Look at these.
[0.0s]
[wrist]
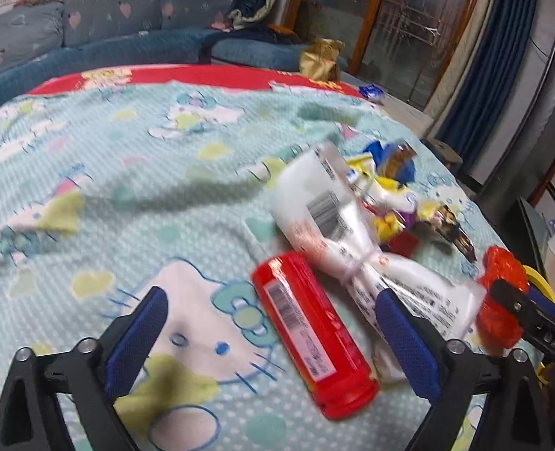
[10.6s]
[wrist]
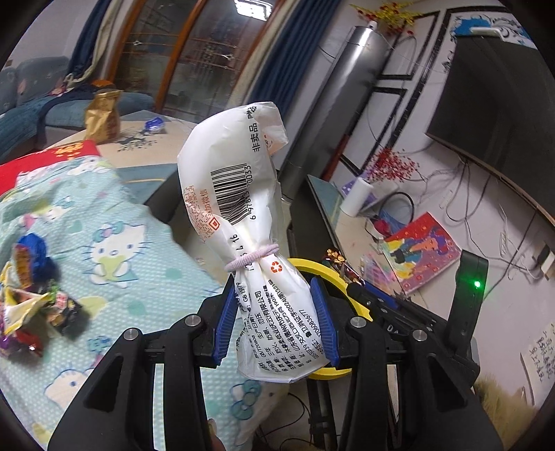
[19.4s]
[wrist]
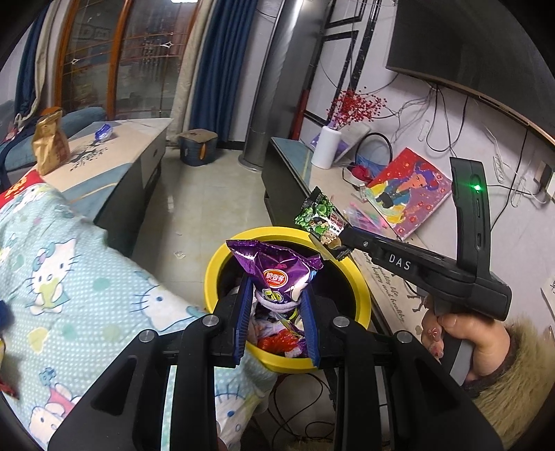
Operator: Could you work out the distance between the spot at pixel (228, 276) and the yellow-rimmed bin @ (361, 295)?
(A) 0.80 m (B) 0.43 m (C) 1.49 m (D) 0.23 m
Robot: D
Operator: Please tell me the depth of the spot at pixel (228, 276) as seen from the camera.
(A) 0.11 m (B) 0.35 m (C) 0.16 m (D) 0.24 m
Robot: B
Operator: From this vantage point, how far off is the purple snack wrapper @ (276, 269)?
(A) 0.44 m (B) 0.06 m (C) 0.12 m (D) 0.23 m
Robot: C
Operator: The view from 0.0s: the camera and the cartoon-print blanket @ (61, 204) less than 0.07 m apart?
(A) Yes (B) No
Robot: B
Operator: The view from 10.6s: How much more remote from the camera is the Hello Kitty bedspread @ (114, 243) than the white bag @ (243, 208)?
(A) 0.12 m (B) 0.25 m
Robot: A
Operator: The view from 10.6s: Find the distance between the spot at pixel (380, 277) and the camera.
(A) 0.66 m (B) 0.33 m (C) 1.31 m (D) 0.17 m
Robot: A
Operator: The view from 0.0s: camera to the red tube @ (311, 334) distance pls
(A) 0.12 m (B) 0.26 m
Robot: A
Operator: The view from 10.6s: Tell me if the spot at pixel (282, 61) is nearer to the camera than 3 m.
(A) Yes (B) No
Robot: A
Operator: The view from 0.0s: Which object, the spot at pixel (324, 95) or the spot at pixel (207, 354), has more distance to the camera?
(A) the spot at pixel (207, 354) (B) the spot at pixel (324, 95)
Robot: B
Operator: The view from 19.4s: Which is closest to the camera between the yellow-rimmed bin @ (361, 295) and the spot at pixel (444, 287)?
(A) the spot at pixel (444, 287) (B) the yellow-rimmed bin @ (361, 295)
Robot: A
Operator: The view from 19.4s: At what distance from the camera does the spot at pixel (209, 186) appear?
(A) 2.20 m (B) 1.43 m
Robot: B
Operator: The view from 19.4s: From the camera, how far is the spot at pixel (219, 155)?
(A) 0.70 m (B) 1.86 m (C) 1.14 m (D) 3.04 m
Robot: B
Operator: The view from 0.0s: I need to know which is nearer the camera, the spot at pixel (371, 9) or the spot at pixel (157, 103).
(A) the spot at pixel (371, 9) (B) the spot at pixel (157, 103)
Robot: B
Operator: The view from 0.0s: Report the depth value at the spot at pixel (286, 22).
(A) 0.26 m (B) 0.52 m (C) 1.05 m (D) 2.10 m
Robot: D
